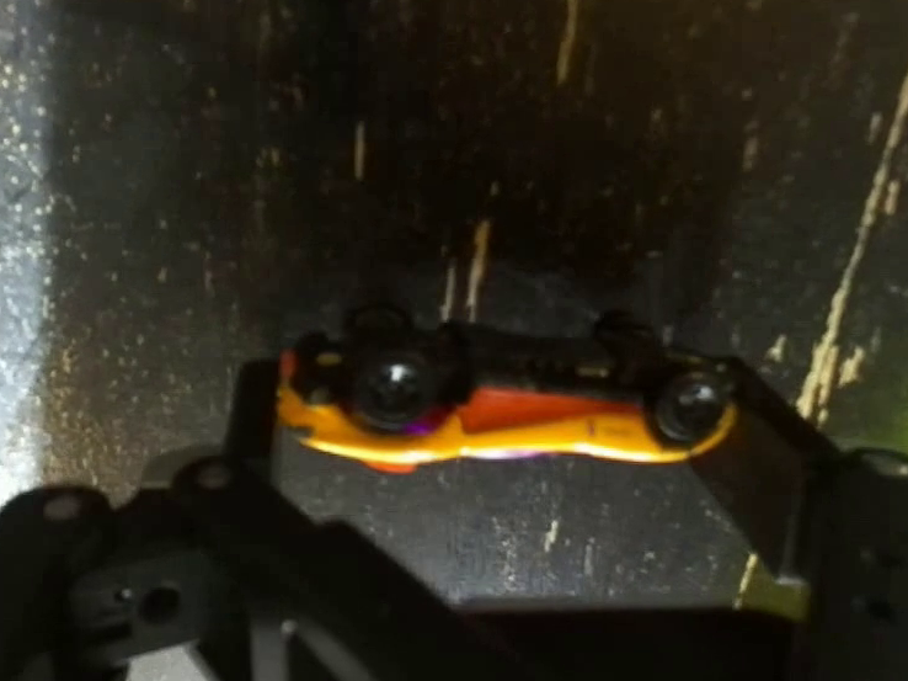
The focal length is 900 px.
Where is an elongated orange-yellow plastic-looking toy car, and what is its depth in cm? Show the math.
Location: (409, 397)
Edges: (280, 385), (734, 404)
Apparent size = √((734 - 280)² + (404 - 385)²) = 454 px
Physical size ≈ 7.1 cm
Depth = focal length × physical size / apparent size = 900 × 7.1 / 454 = 14.1 cm
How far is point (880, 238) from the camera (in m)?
0.16
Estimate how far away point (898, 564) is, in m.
0.09
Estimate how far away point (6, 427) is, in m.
0.17
